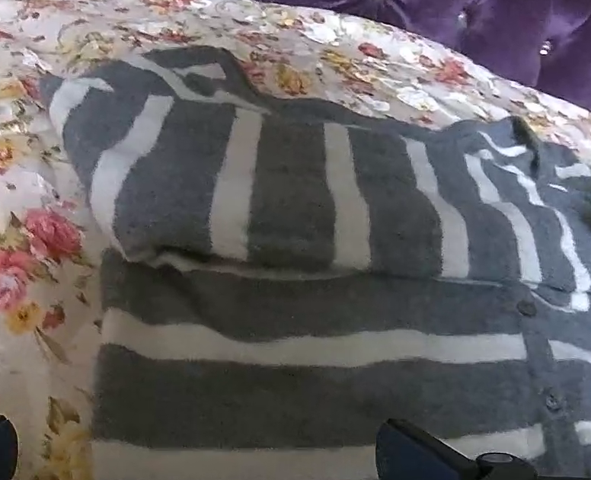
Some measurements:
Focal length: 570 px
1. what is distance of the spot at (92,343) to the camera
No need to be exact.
around 0.16 m
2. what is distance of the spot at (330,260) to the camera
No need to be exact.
around 0.19 m
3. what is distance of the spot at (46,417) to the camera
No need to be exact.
around 0.14 m
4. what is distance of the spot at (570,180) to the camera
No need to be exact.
around 0.35 m
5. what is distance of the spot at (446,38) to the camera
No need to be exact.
around 0.50 m
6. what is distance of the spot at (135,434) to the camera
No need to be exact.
around 0.14 m
